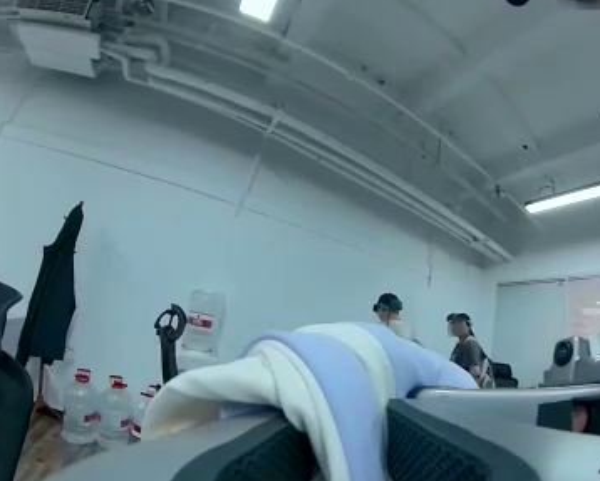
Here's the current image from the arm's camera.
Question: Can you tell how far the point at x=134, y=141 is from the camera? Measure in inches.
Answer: Approximately 80.0 inches.

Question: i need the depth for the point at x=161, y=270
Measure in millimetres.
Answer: Close to 1903 millimetres.

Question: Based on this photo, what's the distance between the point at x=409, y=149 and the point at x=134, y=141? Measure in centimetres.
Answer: Best guess: 299.6 centimetres.

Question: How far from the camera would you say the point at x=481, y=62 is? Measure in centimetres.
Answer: The depth is 163.6 centimetres.

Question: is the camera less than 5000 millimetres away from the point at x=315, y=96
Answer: yep

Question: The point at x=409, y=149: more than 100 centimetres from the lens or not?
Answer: yep

